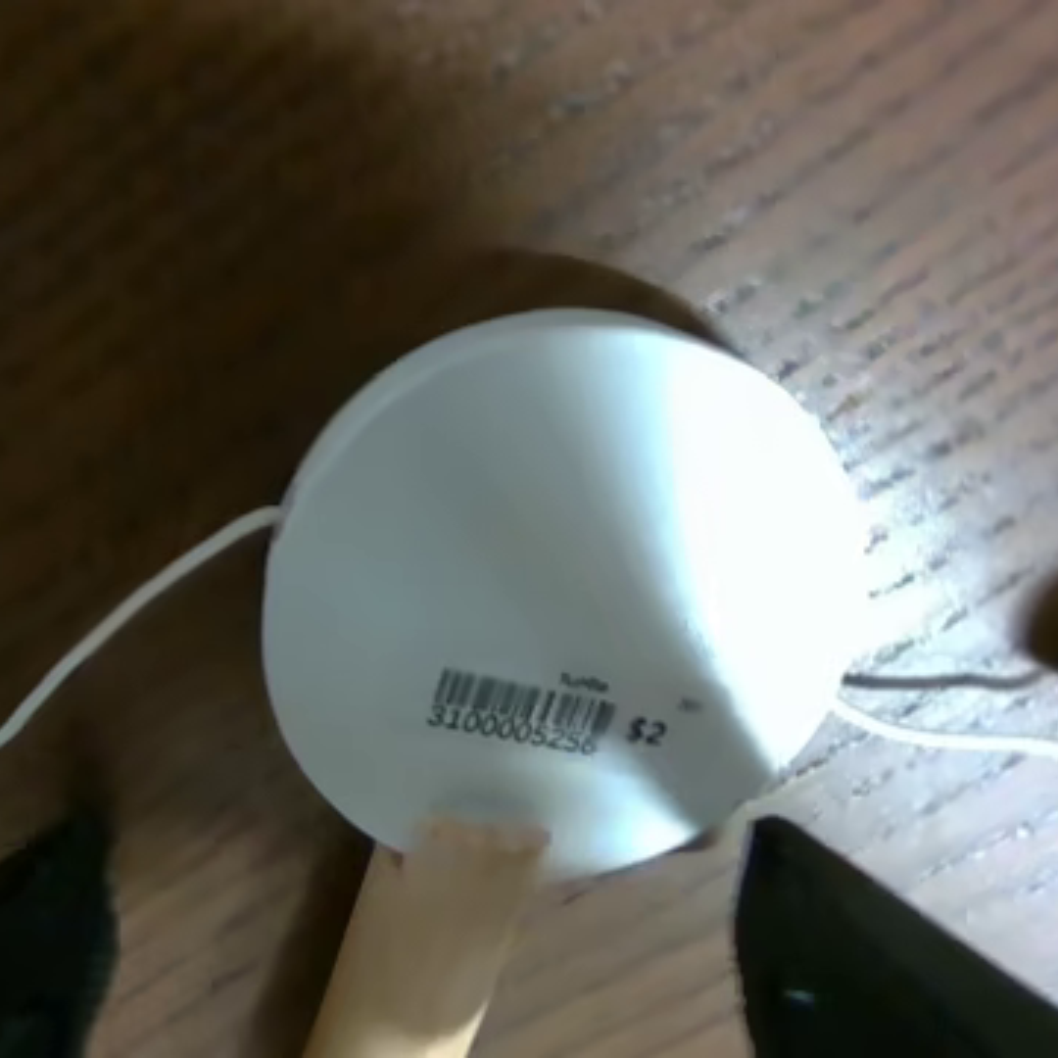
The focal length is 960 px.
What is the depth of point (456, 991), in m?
0.084
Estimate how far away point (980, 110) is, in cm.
7.3
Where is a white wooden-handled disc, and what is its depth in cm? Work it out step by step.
Pixel: (565, 636)
Edges: (277, 540), (853, 643)
Span in the image = sqrt((853 - 277)**2 + (643 - 540)**2) = 585 px
True span ~ 4.7 cm
Distance from the camera = focal length * true span / span in the image = 960 * 4.7 / 585 = 7.7 cm
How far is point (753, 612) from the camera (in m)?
0.075
